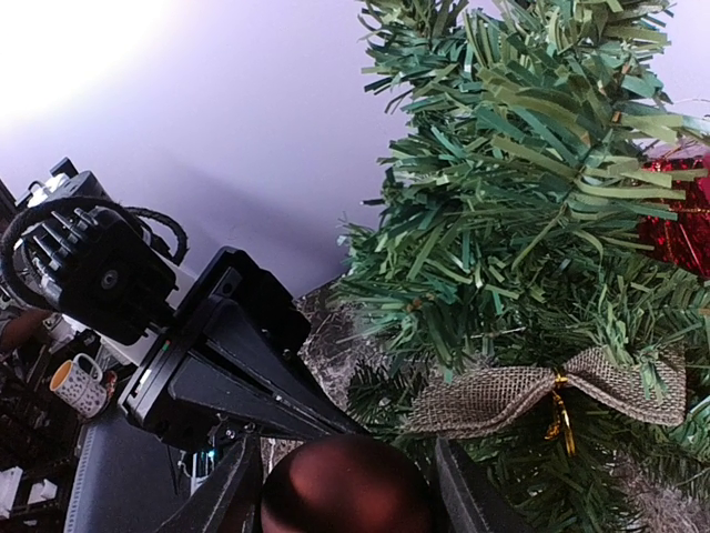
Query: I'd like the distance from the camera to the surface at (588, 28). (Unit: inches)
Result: Approx. 2.5 in
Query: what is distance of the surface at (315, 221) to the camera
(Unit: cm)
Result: Approx. 68.1 cm
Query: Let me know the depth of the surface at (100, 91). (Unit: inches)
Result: Approx. 18.8 in
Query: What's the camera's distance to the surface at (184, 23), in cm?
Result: Approx. 45.9 cm
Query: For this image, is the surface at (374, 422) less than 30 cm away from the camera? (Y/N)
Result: Y
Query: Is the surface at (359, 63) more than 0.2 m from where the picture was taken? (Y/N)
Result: Y
